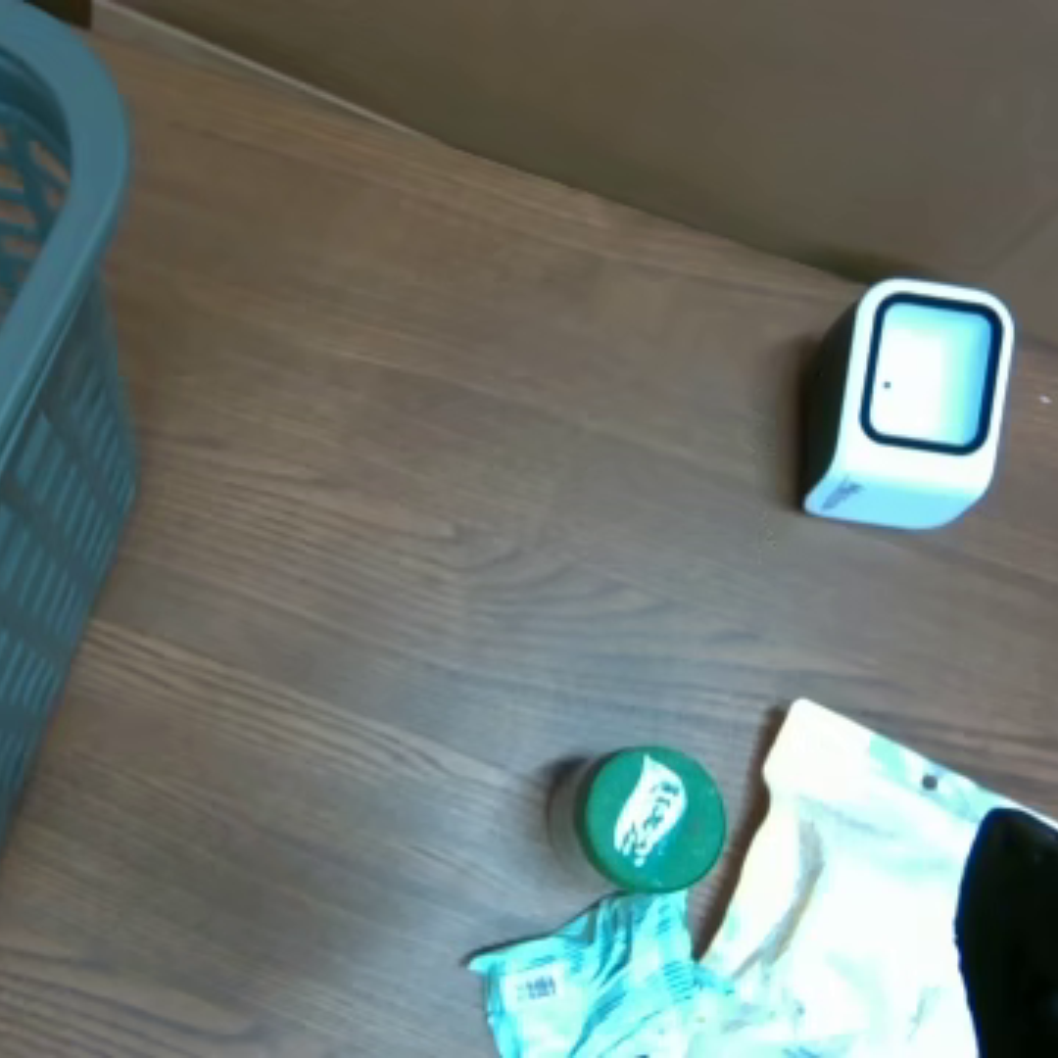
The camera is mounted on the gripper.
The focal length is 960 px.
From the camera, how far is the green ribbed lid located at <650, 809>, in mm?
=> 435 mm
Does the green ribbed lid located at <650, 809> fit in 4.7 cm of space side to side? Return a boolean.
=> false
